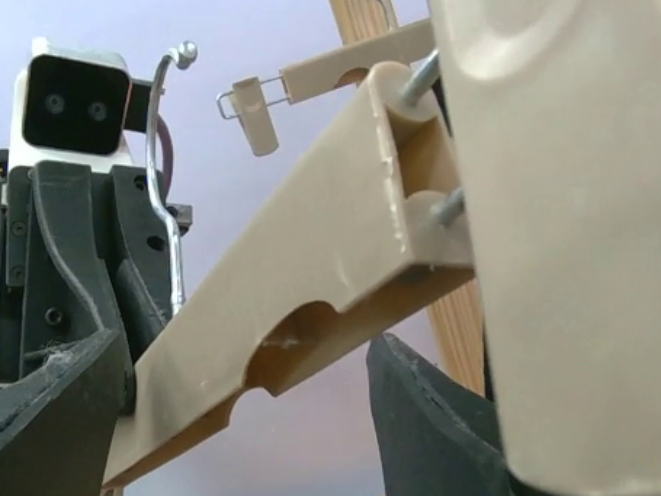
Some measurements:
Question: Has the surface at x=205, y=192 got more than 400 mm of space between it and the camera?
(1) Yes
(2) No
Answer: 1

Question: Of the surface at x=374, y=208 and the surface at x=249, y=12, which is a longer way from the camera?
(1) the surface at x=374, y=208
(2) the surface at x=249, y=12
Answer: 2

Question: How far does the camera sit from the surface at x=401, y=249?
(1) 6 mm
(2) 30 mm
(3) 65 mm
(4) 14 mm
Answer: 3

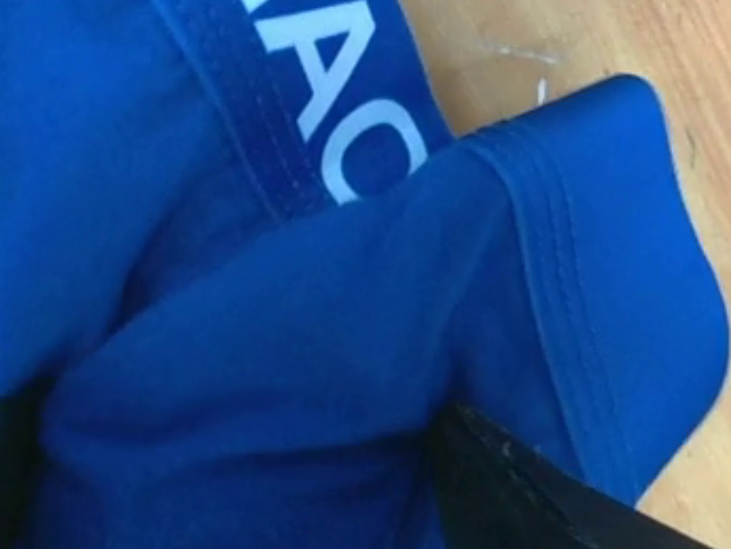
Question: Has the surface at x=208, y=278 got more than 300 mm of space between it and the camera?
(1) Yes
(2) No
Answer: 2

Question: How far does the camera sit from the surface at x=248, y=280?
(1) 125 mm
(2) 264 mm
Answer: 1

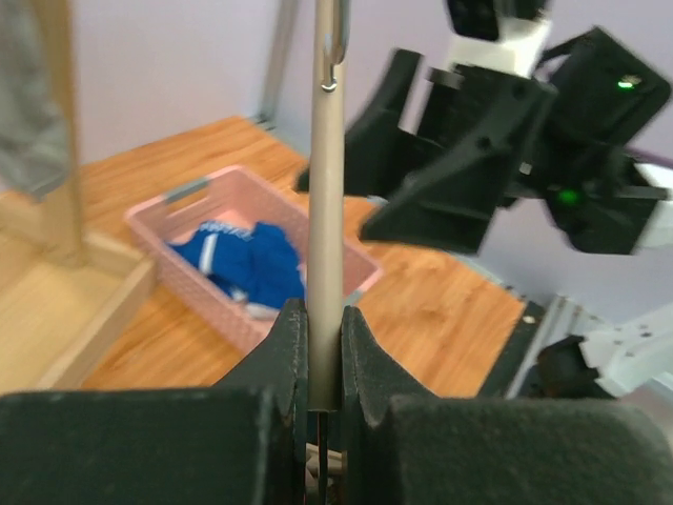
Question: Has the surface at x=480, y=133 got more than 500 mm of space between it and the camera?
(1) Yes
(2) No
Answer: 2

Question: How far does the camera sit from the surface at x=129, y=352?
(1) 1545 mm
(2) 313 mm
(3) 907 mm
(4) 533 mm
Answer: 4

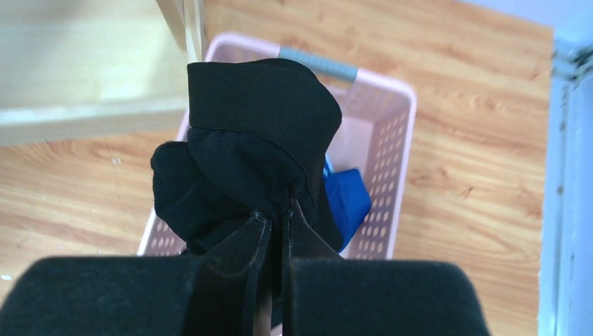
Question: Has the surface at x=74, y=124 got more than 100 mm of space between it and the camera?
(1) No
(2) Yes
Answer: 2

Question: How far does the camera sit from the surface at x=561, y=34?
(1) 663 mm
(2) 449 mm
Answer: 2

